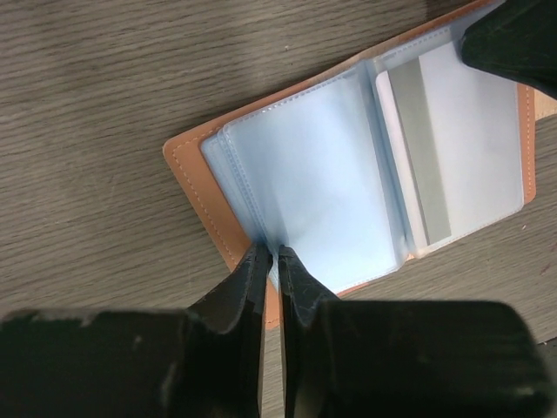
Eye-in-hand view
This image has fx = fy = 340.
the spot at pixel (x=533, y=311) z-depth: 0.226 m
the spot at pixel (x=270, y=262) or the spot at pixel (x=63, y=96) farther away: The spot at pixel (x=270, y=262)
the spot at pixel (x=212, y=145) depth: 0.127 m
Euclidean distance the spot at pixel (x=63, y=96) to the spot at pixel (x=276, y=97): 0.073 m
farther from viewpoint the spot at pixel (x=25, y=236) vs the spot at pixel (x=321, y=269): The spot at pixel (x=321, y=269)
